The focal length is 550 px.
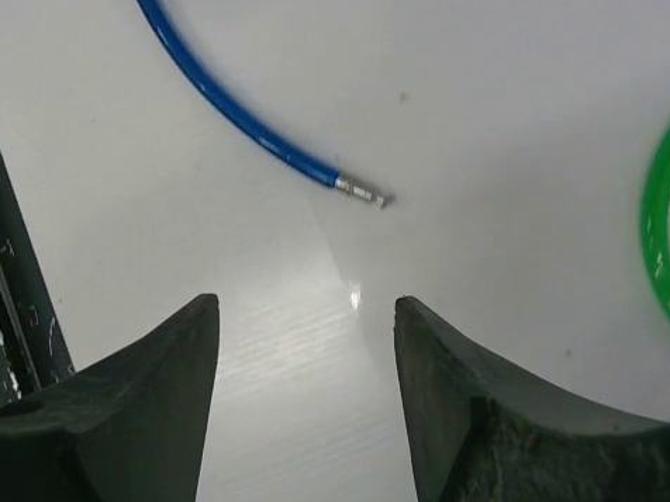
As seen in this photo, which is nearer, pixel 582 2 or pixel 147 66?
pixel 582 2

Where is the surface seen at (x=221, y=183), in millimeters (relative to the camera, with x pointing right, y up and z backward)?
(-71, 42, -343)

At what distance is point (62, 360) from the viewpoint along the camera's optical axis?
37.7 cm

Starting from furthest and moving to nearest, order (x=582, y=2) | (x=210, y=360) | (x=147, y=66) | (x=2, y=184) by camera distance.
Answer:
(x=2, y=184), (x=147, y=66), (x=582, y=2), (x=210, y=360)

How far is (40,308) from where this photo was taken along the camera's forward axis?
38.0 centimetres

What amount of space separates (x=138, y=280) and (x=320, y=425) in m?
0.147

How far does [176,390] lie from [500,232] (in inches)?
9.85

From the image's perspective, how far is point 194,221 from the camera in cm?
34.6

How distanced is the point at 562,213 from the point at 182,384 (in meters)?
0.263

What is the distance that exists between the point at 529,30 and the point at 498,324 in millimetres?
168

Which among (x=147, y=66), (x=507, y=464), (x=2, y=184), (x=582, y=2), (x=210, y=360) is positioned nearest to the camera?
(x=507, y=464)

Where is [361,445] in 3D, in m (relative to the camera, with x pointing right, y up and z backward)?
(0.015, -0.115, -0.329)

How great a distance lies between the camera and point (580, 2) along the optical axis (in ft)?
1.017

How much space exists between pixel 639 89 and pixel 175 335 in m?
0.299

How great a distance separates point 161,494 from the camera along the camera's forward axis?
93 mm

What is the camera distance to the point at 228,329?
0.342 metres

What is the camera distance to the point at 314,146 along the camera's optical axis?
1.094 ft

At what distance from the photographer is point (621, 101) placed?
30.7 centimetres

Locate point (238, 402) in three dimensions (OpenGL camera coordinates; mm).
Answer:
(-60, -94, -341)

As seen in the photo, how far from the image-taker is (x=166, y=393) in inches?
3.76

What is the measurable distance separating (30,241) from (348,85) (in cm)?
24.5

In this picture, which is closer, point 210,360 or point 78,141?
point 210,360

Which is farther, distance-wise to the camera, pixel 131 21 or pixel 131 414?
pixel 131 21
